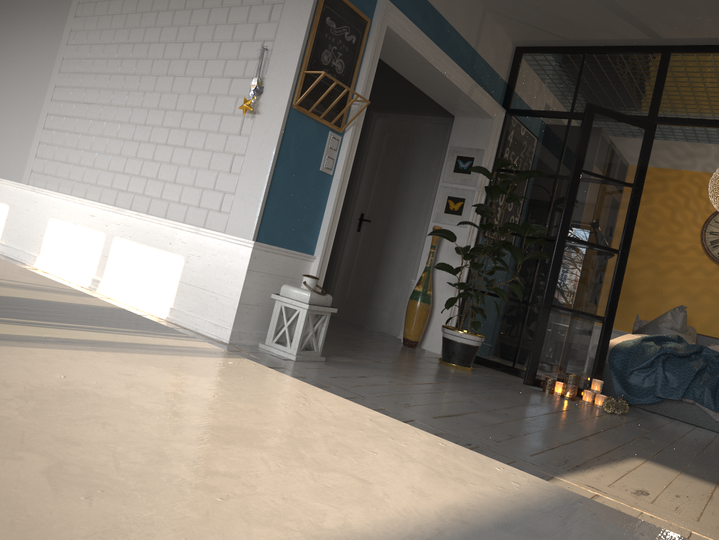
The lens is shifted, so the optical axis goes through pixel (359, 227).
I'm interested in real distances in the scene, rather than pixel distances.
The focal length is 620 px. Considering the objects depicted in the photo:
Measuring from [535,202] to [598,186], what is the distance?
2.19ft

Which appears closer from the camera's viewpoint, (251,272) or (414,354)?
(251,272)

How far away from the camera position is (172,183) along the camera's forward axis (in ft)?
13.2

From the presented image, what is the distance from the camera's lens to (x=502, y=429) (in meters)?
3.00

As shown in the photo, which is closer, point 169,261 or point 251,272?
point 251,272

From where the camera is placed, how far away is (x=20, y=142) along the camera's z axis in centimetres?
530

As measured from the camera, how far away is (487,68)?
18.2 feet

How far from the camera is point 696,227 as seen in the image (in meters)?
7.21

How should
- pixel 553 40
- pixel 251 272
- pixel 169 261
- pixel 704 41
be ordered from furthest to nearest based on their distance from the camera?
pixel 553 40
pixel 704 41
pixel 169 261
pixel 251 272

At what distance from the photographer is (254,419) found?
33 cm

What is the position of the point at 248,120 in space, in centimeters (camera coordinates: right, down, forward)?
(-67, -64, 374)

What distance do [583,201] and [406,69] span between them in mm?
1776

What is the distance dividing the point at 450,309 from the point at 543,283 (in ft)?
2.82

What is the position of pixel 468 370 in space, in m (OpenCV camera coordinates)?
(0.87, 1.13, 4.93)

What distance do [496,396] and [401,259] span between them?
2.64m

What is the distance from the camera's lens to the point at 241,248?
3605mm

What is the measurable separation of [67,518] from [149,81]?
4.55 metres

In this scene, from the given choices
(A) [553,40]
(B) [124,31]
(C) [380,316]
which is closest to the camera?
(B) [124,31]

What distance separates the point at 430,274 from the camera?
5.62 meters

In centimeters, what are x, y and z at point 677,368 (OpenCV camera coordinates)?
(261, 116, 510)

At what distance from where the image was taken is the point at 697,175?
7302mm

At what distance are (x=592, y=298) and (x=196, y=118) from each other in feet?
10.9

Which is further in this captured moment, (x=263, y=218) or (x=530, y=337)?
(x=530, y=337)
